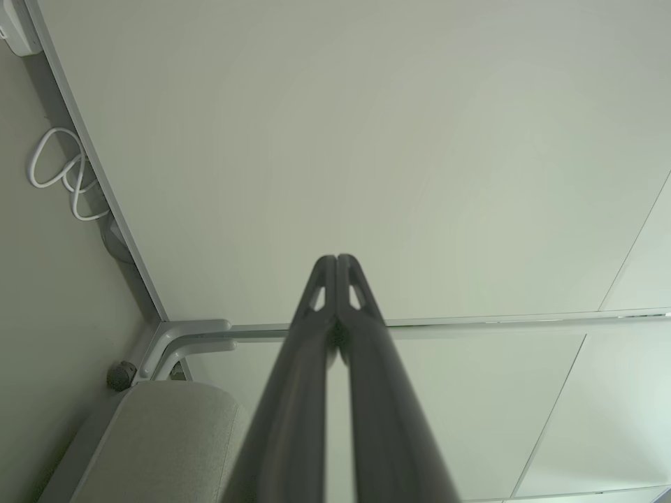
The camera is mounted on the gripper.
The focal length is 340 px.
Operator: Can you estimate how far the surface at 7,271 is from the surface at 76,194? Tell me briefly.
Robot: About 0.215 metres.
Operator: I want to know how far the surface at 29,420 is from the camera. Tell me briefly.
Robot: About 0.589 metres.
Operator: what is distance between the surface at 29,420 and the surface at 63,147
Tell me briefly.
Robot: Estimated: 0.518 metres.
Operator: Estimate the distance that separates the surface at 494,390 and the surface at 45,22. Tell me briefly.
Robot: It comes to 1.381 metres.
Operator: Tell me the distance from the camera to the surface at 63,147. Tell me briefly.
Robot: I'd estimate 0.686 metres.
Operator: Of the surface at 7,271 and the surface at 494,390, which one is farther from the camera? Tell me briefly.
Robot: The surface at 494,390 is the farther one.
